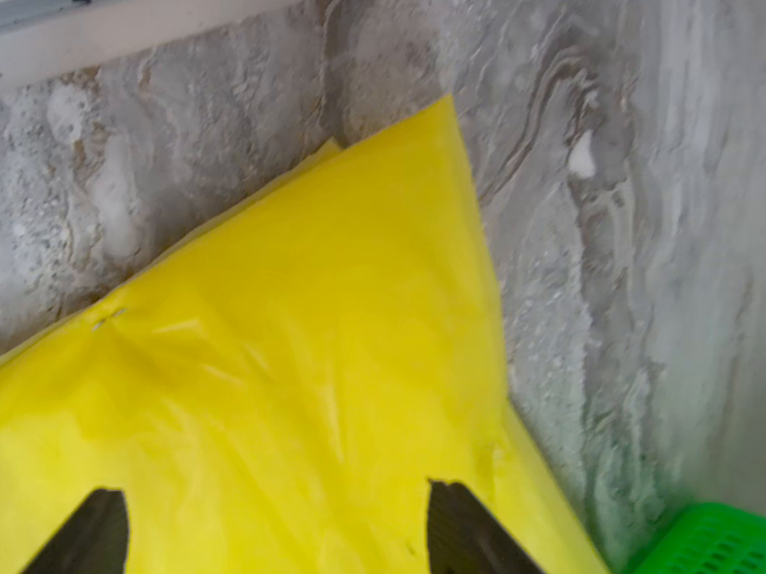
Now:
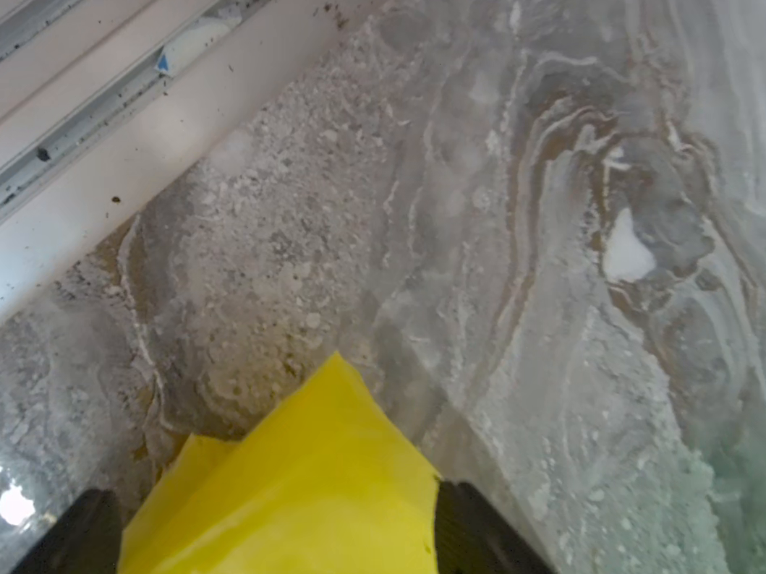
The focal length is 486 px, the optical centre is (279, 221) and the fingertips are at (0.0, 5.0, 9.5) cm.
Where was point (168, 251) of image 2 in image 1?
[352, 22]
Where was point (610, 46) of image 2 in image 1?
[606, 29]
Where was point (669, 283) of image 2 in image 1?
[599, 189]
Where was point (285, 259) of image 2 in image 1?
[410, 61]
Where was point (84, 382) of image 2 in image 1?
[284, 76]
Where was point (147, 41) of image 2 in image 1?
out of view
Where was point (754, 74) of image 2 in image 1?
[671, 88]
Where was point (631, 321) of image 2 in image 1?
[574, 202]
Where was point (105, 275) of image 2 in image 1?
[316, 16]
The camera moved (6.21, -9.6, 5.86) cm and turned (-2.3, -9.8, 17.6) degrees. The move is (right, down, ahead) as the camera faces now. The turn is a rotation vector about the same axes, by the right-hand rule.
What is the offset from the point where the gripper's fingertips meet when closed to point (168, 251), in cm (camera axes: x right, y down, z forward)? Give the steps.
Same point in image 1: (352, 22)
Lens distortion: small
With the camera's turn undone = (352, 22) rotated by (2.3, 9.8, -17.6) degrees = (370, -34)
Shift in y = -34 - 251 = -285 px
Pixels from centre = -34 - 221 = -255 px
Depth = (focal length * move down - pixels from centre * move ahead) / shift = (486 * (-9.6) - (-255) * 5.86) / (-285) = (-4665.6 - (-1494.3)) / (-285) = -3171.3 / (-285) = 11.1 cm
Right of the camera = (x - centre x) * depth / focal length = (168 - 279) * 11.1 / 486 = -2.5 cm
Down from the camera = (y - centre y) * depth / focal length = (251 - 221) * 11.1 / 486 = 0.7 cm
Offset = (right, down, depth) - fingertips = (-2.5, 0.7, 11.1) - (0.0, 5.0, 9.5) = (-2.5, -4.3, 1.6) cm
Between the fingers? no
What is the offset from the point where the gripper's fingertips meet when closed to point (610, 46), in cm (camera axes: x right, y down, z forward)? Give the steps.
Same point in image 1: (606, 29)
Lens distortion: small
With the camera's turn undone = (606, 29) rotated by (2.3, 9.8, -17.6) degrees = (658, -141)
Shift in y = -141 - 46 = -187 px
Pixels from centre = -141 - 221 = -362 px
Depth = (focal length * move down - pixels from centre * move ahead) / shift = (486 * (-9.6) - (-362) * 5.86) / (-187) = (-4665.6 - (-2121.32)) / (-187) = -2544.28 / (-187) = 13.6 cm
Right of the camera ≈ 9.3 cm
Down from the camera ≈ -4.6 cm
Offset = (right, down, depth) - fingertips = (9.3, -4.6, 13.6) - (0.0, 5.0, 9.5) = (9.3, -9.6, 4.1) cm
Between the fingers? no
